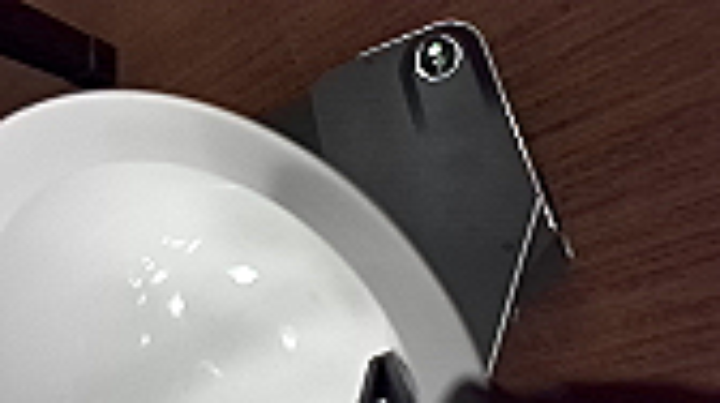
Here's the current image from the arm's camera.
please estimate depth for the white bowl seen at <195, 267>
(in m) 0.176
please estimate depth for the spot at pixel <537, 332>
(in m) 0.628
please estimate depth for the spot at pixel <610, 19>
(in m) 0.592
please estimate depth for the spot at pixel <370, 169>
(in m) 0.461
please estimate depth for the spot at pixel <623, 100>
(in m) 0.584
please estimate depth for the spot at pixel <237, 40>
(in m) 0.849
The white bowl seen at <195, 267> from the spot at pixel <237, 40>, distance, in m? 0.798
